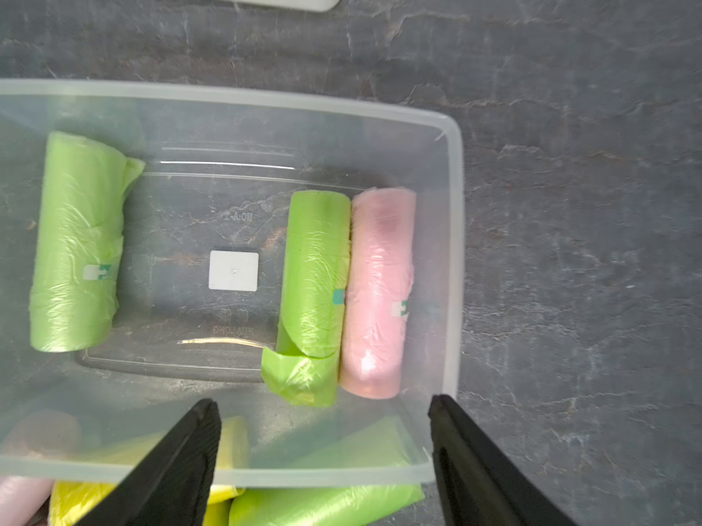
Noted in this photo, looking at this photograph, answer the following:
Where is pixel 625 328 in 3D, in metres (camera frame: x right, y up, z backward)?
(0.243, -0.054, -0.292)

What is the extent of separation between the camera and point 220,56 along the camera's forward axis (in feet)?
0.790

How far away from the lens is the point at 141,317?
0.769ft

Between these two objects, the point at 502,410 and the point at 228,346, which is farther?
the point at 502,410

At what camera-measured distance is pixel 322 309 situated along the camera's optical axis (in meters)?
0.209

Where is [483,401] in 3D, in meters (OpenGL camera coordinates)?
(0.114, -0.113, -0.276)

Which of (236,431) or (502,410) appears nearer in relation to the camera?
(236,431)

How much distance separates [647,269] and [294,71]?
35.7 cm

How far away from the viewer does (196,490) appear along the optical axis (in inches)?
3.08

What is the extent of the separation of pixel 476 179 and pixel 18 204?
396mm

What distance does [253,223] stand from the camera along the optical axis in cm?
24.6

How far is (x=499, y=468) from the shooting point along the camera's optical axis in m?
0.070

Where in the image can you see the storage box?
(180, 93)

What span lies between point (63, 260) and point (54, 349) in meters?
0.058

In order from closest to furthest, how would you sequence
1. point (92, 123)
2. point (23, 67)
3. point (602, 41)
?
point (92, 123) < point (23, 67) < point (602, 41)

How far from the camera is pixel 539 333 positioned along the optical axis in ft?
0.924

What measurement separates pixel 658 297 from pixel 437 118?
0.907 feet

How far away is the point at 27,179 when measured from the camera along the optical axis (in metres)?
0.220
